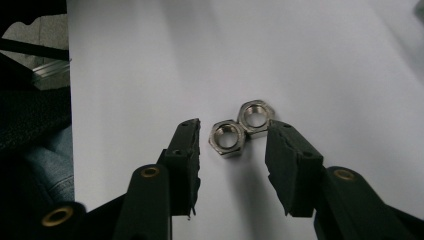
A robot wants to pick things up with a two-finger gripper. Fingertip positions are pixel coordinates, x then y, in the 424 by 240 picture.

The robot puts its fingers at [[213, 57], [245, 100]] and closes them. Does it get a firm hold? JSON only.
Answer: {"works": false, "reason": "misses"}

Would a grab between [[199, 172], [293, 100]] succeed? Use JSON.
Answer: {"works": true}

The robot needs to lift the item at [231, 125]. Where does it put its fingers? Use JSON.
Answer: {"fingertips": [[222, 105], [263, 157]]}

